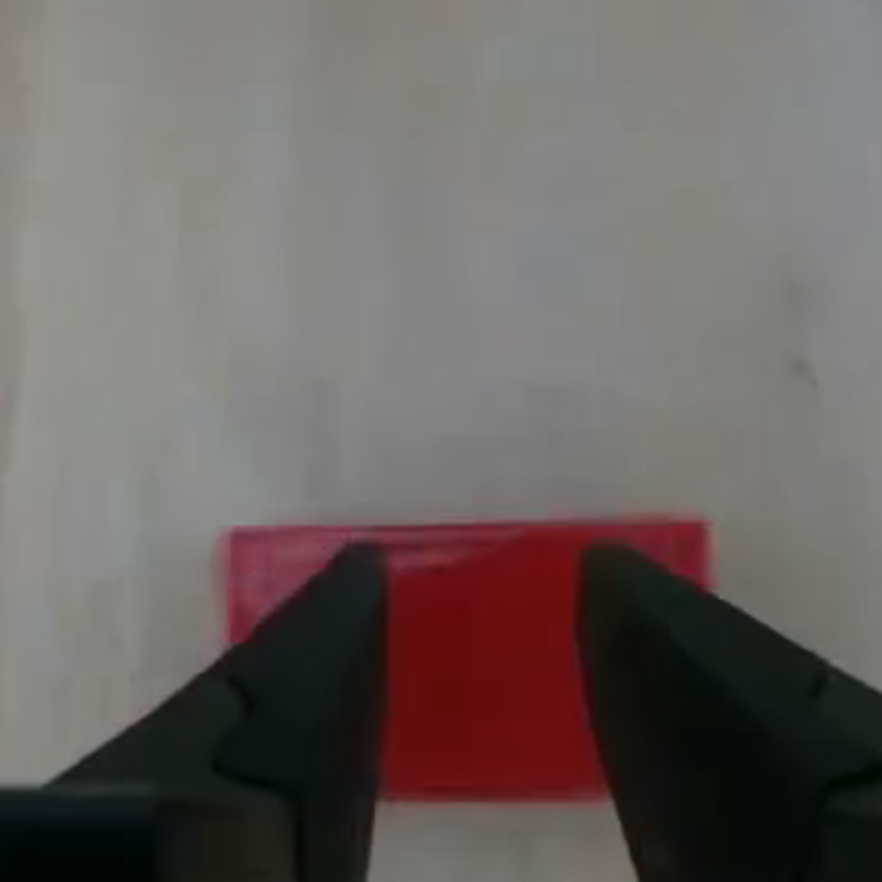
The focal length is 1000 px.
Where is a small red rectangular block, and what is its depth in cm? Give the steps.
Location: (474, 674)
Edge pixels: (467, 525), (474, 801)
Size in the image = √((474 − 467)² + (801 − 525)²) = 276 px
Actual size ≈ 3.4 cm
Depth = focal length × actual size / size in the image = 1000 × 3.4 / 276 = 12.3 cm
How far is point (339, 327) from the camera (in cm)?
14.4
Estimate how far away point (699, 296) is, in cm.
13.9
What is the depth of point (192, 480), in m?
0.143
